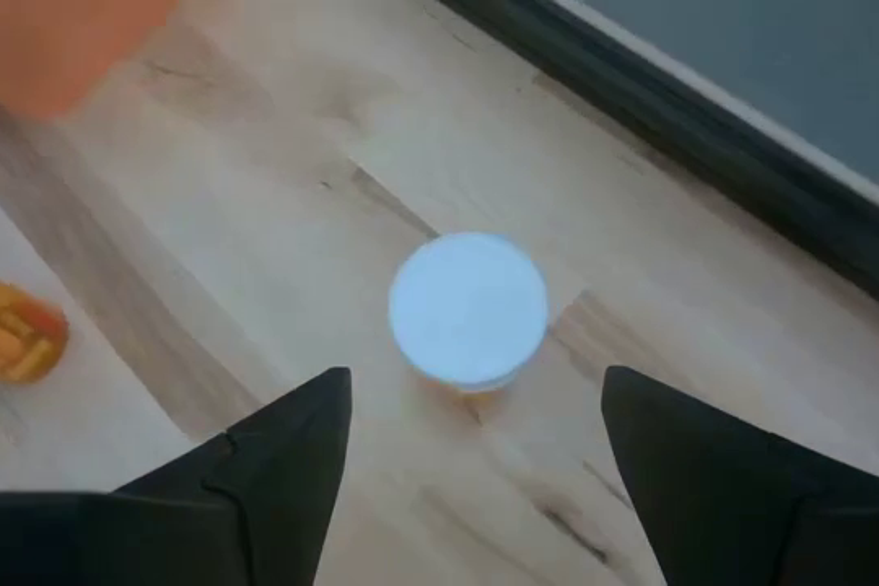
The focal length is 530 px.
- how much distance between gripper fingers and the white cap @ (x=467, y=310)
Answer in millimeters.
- approx. 42 mm
